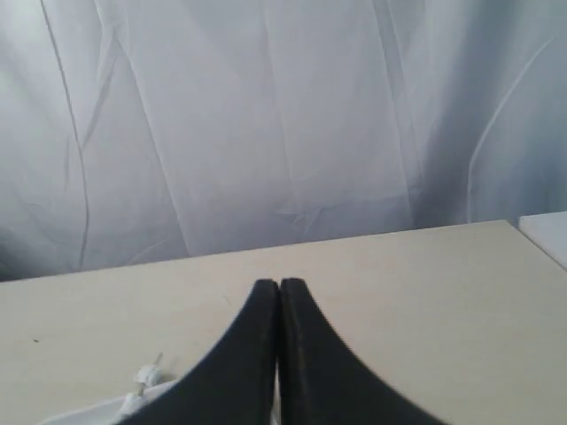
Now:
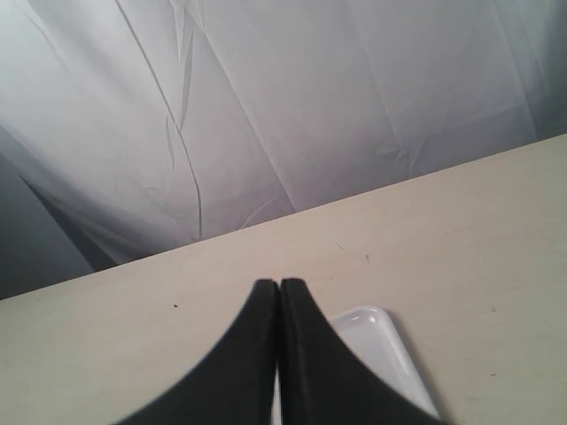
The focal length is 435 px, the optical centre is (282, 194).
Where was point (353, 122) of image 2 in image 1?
[259, 180]
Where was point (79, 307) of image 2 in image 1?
out of view
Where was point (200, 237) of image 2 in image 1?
[80, 268]
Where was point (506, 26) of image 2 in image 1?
[401, 126]
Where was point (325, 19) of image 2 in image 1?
[251, 81]
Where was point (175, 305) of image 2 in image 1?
[35, 341]
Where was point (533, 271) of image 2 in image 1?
[392, 345]
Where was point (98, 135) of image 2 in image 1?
out of view
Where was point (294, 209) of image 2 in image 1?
[188, 253]
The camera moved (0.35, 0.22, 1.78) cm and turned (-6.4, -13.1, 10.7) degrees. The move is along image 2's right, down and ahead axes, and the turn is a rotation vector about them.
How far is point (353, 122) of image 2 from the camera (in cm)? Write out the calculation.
Same point in image 1: (259, 180)
Lens distortion: small
Corrected for the turn = (259, 180) rotated by (6.4, 13.1, -10.7) degrees = (352, 126)
Shift in y = 126 - 122 = 4 px, too small to triangulate
Depth ~ 81.2 cm
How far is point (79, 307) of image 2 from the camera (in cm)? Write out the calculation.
Same point in image 1: out of view, so can't triangulate
Depth ~ 82.7 cm
